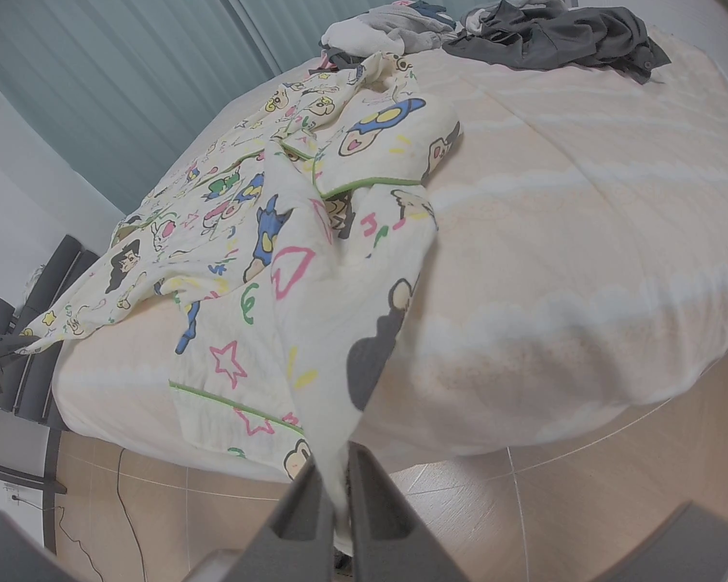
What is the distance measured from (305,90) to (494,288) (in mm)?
438

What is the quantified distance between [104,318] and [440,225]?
31.8 centimetres

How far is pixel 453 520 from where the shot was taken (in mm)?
330

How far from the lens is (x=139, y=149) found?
1.21 meters

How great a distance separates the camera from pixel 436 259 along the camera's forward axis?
0.11 m

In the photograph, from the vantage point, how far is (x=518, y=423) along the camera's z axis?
104 millimetres

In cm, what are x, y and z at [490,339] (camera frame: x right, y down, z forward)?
(5.2, 1.9, 9.5)

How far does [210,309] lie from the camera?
0.13 meters

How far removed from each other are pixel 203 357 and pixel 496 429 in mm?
162

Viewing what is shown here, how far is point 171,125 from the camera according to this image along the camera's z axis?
46.66 inches

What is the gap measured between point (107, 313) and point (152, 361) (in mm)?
128

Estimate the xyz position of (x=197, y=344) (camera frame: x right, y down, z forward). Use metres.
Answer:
(-0.098, 0.030, 0.125)

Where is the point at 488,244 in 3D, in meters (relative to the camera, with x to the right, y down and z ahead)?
(0.058, -0.022, 0.111)

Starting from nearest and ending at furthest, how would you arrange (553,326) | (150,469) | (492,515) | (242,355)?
(553,326) → (242,355) → (492,515) → (150,469)

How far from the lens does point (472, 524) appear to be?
31.6cm

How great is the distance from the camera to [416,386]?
9.7cm

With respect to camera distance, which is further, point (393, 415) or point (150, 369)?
point (150, 369)

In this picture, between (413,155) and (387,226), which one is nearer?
(387,226)

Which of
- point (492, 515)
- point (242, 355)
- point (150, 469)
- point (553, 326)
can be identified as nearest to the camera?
point (553, 326)

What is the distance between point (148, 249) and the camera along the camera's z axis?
0.714 ft

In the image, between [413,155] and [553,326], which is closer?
[553,326]

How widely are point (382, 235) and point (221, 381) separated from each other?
11.1 centimetres

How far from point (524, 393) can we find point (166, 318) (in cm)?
22.3
